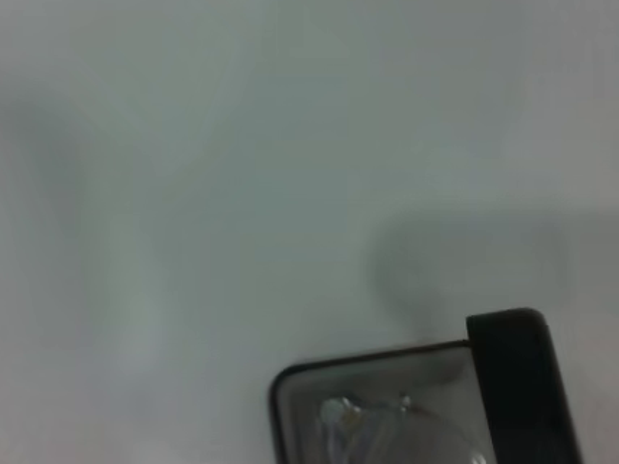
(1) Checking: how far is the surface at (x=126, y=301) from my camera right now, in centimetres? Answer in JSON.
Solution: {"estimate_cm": 27.8}
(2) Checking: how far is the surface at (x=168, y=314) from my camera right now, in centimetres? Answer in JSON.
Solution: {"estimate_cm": 27.9}
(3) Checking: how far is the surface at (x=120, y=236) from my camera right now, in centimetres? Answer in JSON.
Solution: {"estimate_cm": 28.3}
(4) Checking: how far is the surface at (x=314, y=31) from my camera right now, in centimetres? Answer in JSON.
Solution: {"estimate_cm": 31.5}
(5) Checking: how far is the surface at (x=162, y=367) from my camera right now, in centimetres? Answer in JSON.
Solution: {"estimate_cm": 27.4}
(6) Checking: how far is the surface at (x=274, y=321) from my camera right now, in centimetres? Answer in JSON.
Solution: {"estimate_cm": 28.5}
